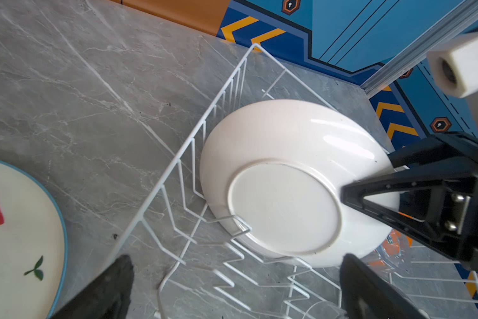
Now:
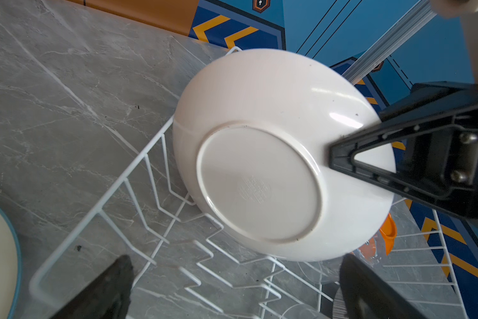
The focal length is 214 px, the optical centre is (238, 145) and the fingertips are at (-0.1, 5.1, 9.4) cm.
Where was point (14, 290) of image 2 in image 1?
[61, 271]
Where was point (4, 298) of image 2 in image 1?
[52, 277]
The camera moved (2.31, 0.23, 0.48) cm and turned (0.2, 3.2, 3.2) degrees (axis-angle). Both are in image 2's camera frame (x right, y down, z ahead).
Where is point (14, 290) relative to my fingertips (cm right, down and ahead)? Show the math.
Same point in image 1: (61, 271)
Lens distortion: small
Without the rotation = (61, 271) rotated by (-0.2, -3.2, -3.2) degrees = (47, 289)
Disparity in x = 47 - 14 = 33 px
Pixels from centre = 47 - 238 = -191 px
Depth = (focal length * move right - pixels from centre * move ahead) / disparity = (214 * 2.31 - (-191) * 0.48) / 33 = (494.34 - (-91.68)) / 33 = 586.02 / 33 = 17.8 cm
Right of the camera: about -18.7 cm
Down from the camera: about 11.4 cm
From the fingertips = (right, down, depth) - fingertips = (-18.7, 11.4, 17.8) - (-0.1, 5.1, 9.4) = (-18.6, 6.3, 8.4) cm
Is that point where the fingertips would close? no
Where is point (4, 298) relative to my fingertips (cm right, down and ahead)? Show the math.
Same point in image 1: (52, 277)
Lens distortion: small
Without the rotation = (52, 277) rotated by (-0.2, -3.2, -3.2) degrees = (38, 296)
Disparity in x = 38 - 4 = 34 px
Pixels from centre = 38 - 238 = -200 px
Depth = (focal length * move right - pixels from centre * move ahead) / disparity = (214 * 2.31 - (-200) * 0.48) / 34 = (494.34 - (-96)) / 34 = 590.34 / 34 = 17.4 cm
Right of the camera: about -19.1 cm
Down from the camera: about 11.7 cm
From the fingertips = (right, down, depth) - fingertips = (-19.1, 11.7, 17.4) - (-0.1, 5.1, 9.4) = (-19.0, 6.6, 8.0) cm
Is that point where the fingertips would close? no
